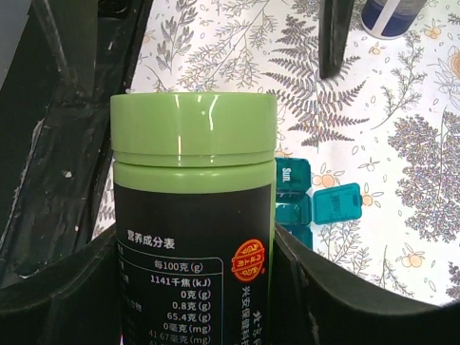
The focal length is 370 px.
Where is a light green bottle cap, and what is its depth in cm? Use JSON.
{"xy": [199, 130], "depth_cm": 9.0}
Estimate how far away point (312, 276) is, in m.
0.09
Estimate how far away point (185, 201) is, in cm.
9.3
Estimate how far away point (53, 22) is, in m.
0.13
